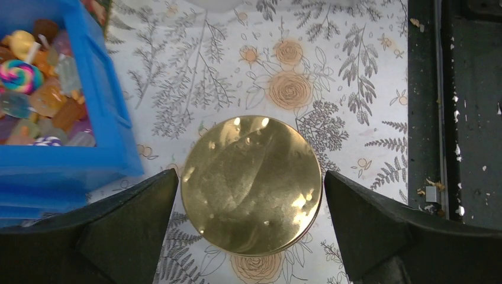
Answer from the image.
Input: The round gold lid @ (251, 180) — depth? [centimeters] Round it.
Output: roughly 15 centimeters
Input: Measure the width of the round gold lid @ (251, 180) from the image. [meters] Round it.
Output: roughly 0.08 meters
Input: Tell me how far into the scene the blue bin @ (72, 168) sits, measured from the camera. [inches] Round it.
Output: roughly 6 inches
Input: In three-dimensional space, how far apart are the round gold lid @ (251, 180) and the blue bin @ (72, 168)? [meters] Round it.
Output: roughly 0.10 meters
